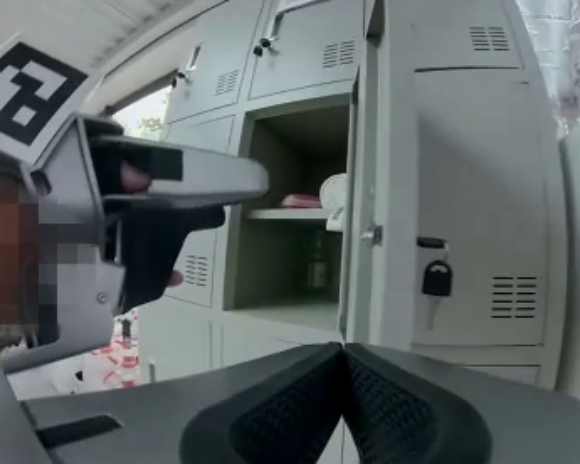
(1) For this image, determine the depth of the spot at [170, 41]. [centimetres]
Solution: About 174.7 cm
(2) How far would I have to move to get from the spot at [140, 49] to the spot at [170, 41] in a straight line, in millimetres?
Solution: About 413 mm
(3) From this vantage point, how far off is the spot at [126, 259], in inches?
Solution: About 5.6 in
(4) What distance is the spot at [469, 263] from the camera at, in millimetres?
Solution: About 292 mm
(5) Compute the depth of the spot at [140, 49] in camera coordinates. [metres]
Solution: About 1.900 m
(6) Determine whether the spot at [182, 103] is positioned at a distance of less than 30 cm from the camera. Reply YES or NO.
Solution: NO
